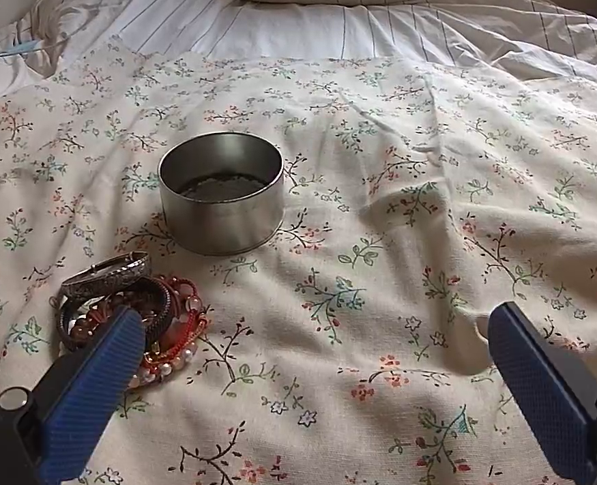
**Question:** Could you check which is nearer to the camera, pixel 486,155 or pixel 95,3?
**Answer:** pixel 486,155

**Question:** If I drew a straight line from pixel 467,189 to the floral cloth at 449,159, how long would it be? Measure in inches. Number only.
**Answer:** 1.3

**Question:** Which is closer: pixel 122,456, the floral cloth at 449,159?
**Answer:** pixel 122,456

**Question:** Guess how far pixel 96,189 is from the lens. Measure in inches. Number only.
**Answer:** 14.0

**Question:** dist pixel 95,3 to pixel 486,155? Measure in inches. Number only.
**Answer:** 31.3

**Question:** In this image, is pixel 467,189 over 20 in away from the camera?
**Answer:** No.

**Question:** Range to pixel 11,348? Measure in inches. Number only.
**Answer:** 8.1

